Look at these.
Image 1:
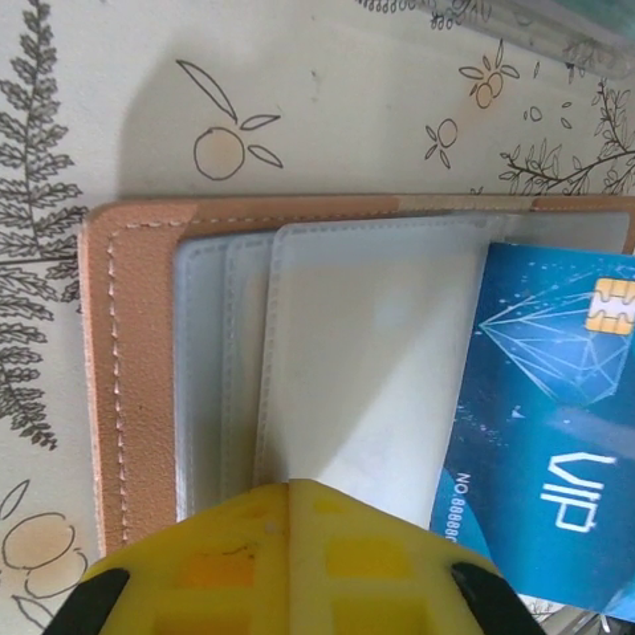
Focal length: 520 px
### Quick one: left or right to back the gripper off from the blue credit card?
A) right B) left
B

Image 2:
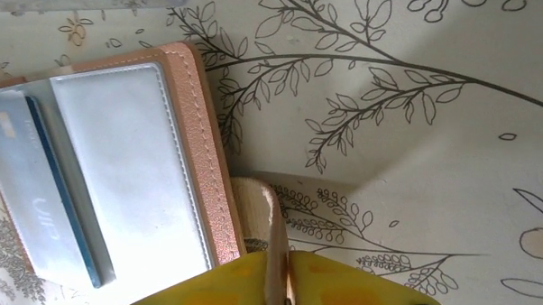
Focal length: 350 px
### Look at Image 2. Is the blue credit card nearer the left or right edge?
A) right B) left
B

